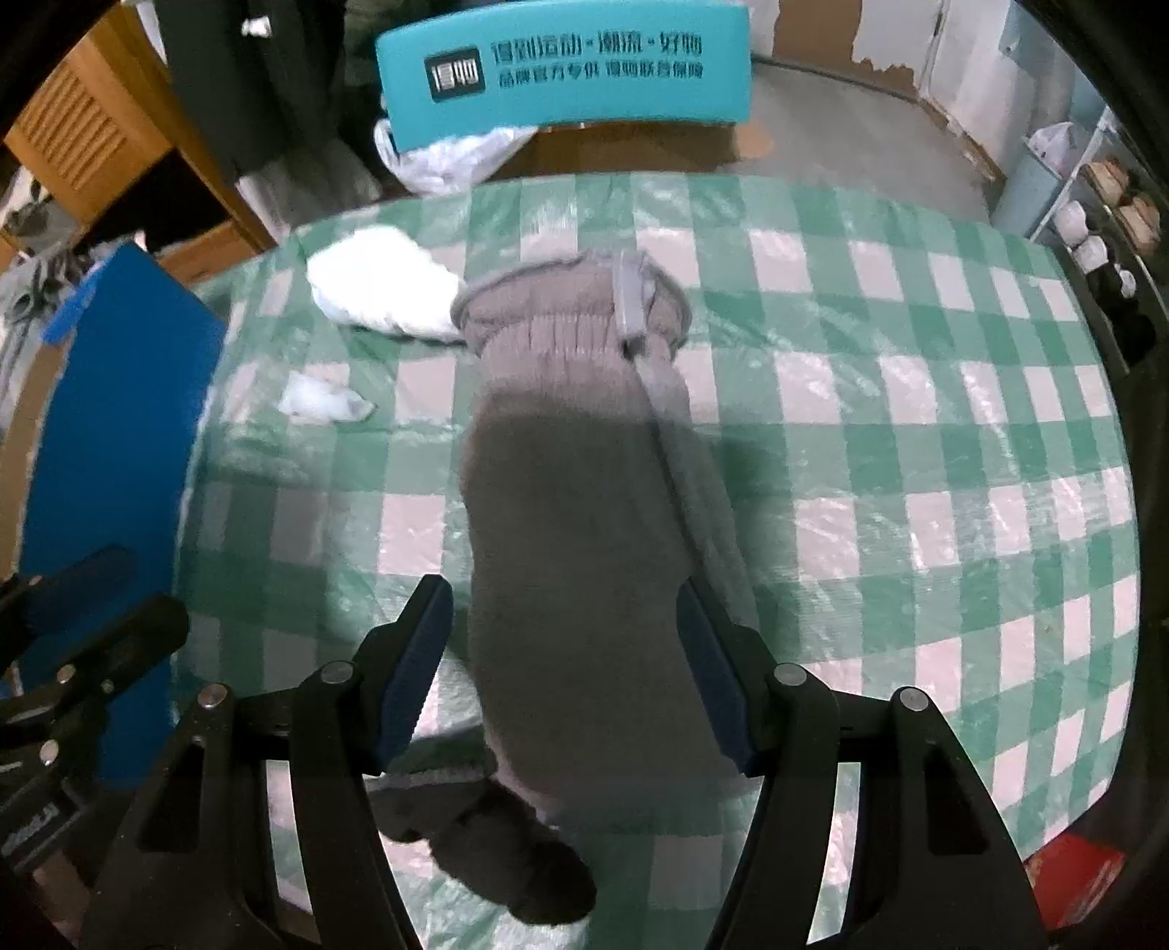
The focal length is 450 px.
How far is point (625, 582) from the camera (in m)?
0.140
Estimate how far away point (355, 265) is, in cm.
18.2
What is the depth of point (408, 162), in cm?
35.2
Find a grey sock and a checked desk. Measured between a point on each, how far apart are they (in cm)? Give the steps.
Grey sock: at (584, 468), depth ~ 14.2 cm
Checked desk: at (912, 438), depth ~ 16.9 cm
Difference in the image plane ~ 16.1 cm
Depth difference = 16.9 - 14.2 = 2.7 cm
Total distance = sqrt(difference in the image plane**2 + depth difference**2) = sqrt(16.1**2 + 2.7**2) = 16.3 cm
